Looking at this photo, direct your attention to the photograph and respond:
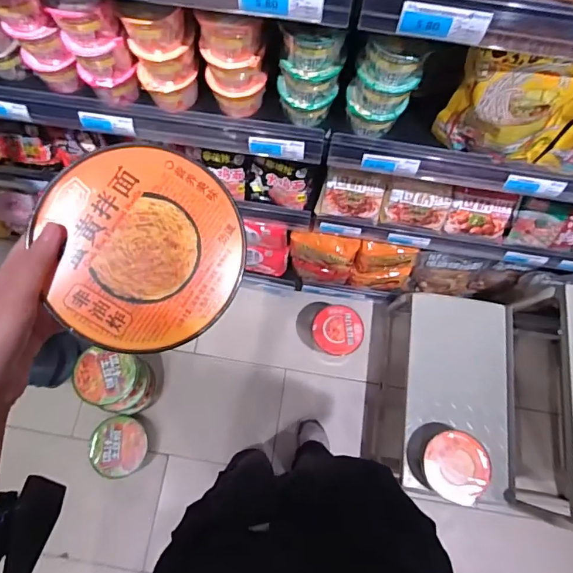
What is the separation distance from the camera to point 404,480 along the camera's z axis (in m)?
1.146

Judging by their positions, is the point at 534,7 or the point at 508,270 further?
the point at 508,270

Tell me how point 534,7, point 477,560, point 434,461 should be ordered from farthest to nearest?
1. point 477,560
2. point 434,461
3. point 534,7

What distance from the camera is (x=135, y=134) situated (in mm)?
795

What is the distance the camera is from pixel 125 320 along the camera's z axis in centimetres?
31.6

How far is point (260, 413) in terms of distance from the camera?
1.437 meters

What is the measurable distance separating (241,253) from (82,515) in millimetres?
1348

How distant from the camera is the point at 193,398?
4.747ft

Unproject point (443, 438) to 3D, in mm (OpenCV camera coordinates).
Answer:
(358, 344, 1050)

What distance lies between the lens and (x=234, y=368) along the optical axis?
1478 mm

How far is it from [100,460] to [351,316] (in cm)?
83.3

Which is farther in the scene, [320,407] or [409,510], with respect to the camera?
[320,407]

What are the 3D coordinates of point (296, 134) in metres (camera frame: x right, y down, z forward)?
(0.016, -0.267, 0.760)

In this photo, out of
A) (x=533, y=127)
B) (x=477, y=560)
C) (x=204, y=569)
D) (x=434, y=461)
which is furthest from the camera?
(x=477, y=560)

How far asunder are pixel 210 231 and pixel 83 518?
134.7 cm

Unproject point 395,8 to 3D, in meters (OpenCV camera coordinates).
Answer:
(0.121, -0.312, 0.483)

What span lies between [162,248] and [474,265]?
1.087 metres

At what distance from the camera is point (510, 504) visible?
1.091m

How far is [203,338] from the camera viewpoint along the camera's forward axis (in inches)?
58.38

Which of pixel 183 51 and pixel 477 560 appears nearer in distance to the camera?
pixel 183 51

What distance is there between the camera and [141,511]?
1337 millimetres

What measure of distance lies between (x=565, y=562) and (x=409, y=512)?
109.7 cm

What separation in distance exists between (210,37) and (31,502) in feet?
1.909
